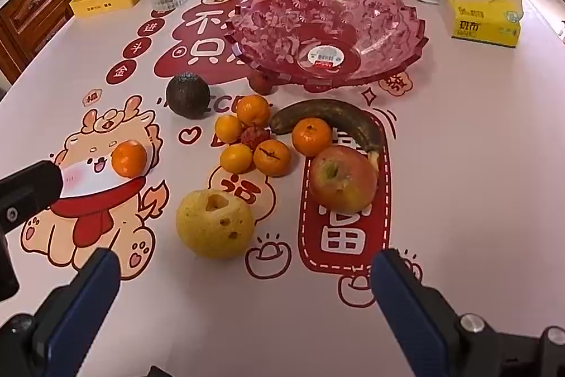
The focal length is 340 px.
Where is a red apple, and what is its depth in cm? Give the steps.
Position in the image: (341, 173)
Endpoints: (309, 171), (376, 188)
Size in the image = √((376 − 309)² + (188 − 171)²) = 69 px
Real size ≈ 6.7 cm
Distance from the camera = focal length × real size ÷ size in the image = 340 × 6.7 ÷ 69 = 33.0 cm
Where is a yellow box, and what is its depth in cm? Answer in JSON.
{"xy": [484, 10], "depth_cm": 42.3}
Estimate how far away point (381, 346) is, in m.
0.251
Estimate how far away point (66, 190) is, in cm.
41.1
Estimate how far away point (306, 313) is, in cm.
28.3
